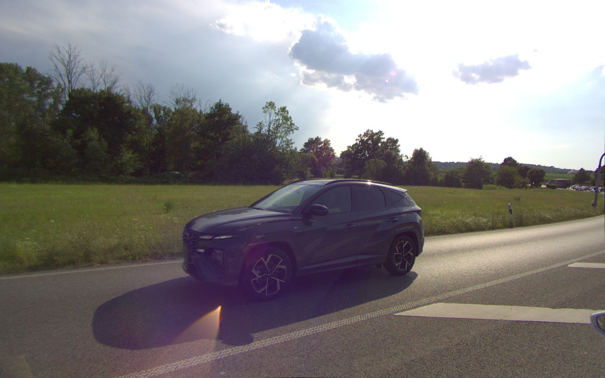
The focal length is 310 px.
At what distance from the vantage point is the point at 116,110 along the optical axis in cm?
4365

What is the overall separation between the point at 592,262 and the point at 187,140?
157ft

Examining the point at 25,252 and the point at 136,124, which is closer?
the point at 25,252

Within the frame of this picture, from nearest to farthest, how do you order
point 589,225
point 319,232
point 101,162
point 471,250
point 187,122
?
1. point 319,232
2. point 471,250
3. point 589,225
4. point 101,162
5. point 187,122

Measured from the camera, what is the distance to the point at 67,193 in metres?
18.3

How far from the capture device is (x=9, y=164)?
3955cm

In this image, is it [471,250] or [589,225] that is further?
[589,225]

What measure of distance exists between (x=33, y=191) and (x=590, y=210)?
39916 millimetres

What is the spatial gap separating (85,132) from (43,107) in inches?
709

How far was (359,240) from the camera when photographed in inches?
195

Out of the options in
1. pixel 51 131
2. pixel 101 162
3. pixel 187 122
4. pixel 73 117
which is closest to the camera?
pixel 51 131

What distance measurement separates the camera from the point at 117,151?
145 feet

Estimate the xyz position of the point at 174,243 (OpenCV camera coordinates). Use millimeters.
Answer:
(-2939, 1146, 7009)

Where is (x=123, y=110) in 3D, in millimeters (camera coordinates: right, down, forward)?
(-25790, -11115, 44168)

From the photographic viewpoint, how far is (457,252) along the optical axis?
7.50 meters

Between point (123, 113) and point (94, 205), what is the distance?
36.7m

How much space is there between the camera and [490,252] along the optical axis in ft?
24.6

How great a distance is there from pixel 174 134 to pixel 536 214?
150 ft

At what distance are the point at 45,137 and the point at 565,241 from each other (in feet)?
151

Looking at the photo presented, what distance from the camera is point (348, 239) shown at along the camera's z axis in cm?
486

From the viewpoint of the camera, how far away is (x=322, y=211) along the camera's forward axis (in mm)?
4872

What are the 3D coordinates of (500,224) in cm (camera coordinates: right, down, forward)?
(889, 145, 1410)

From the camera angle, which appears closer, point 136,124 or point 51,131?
point 51,131
